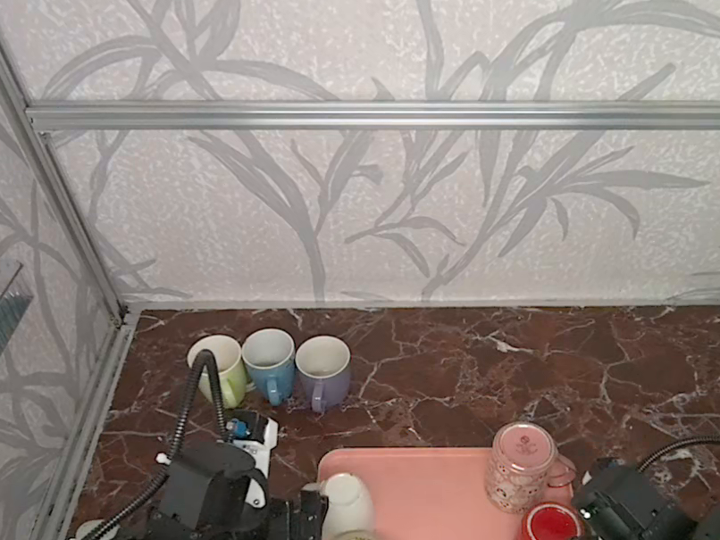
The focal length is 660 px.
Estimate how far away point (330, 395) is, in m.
1.071
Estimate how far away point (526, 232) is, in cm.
117.0
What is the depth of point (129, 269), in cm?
120.6
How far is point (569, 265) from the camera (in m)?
1.229
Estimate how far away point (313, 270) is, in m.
1.224
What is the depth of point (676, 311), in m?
1.241
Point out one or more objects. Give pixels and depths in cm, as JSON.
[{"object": "blue polka dot mug", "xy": [268, 353], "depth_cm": 107.7}, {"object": "lavender ceramic mug", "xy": [325, 362], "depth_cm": 108.5}]
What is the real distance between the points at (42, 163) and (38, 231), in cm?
10.6
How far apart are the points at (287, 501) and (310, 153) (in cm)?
61.7
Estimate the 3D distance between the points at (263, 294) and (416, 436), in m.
0.441
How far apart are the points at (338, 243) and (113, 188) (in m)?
0.379
